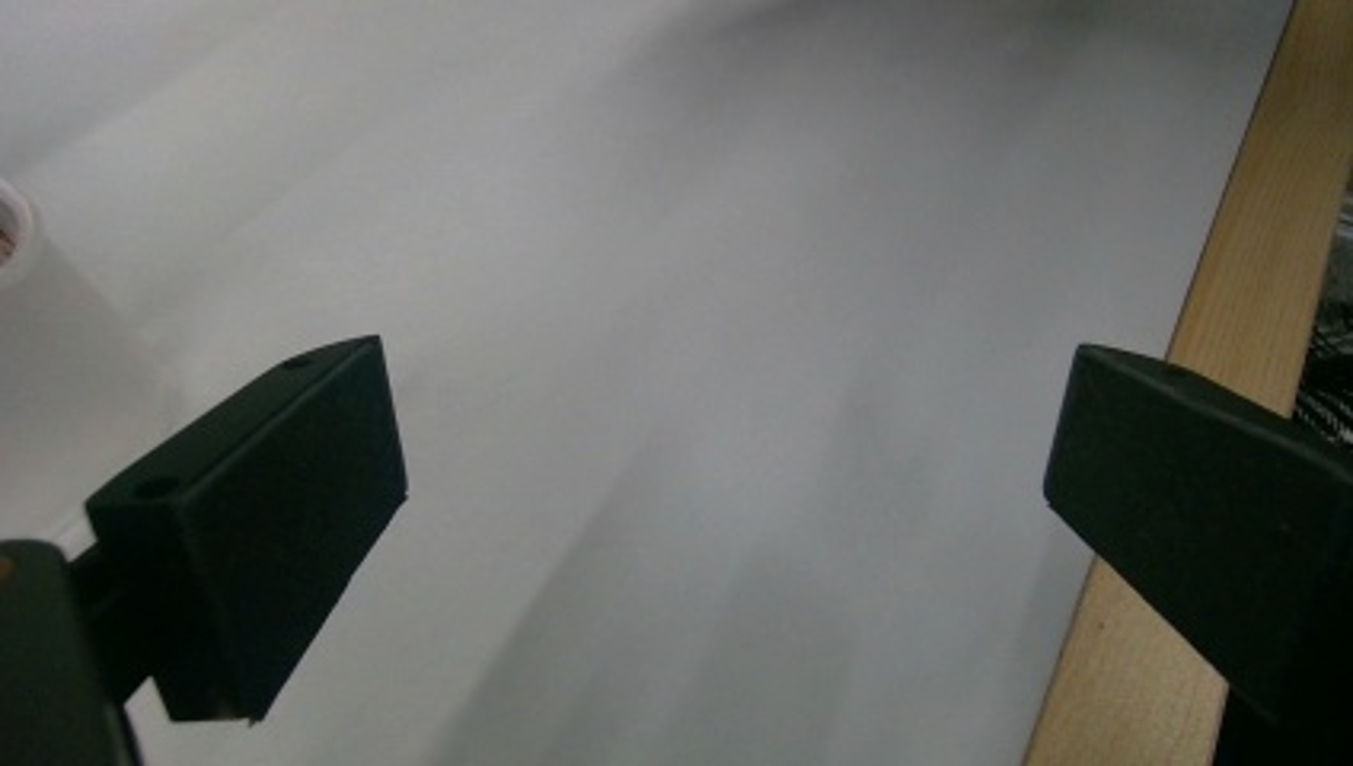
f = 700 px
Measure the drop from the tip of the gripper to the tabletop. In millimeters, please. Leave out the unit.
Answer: 35
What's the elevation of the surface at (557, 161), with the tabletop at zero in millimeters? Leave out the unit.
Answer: 0
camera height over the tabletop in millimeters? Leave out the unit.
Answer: 130
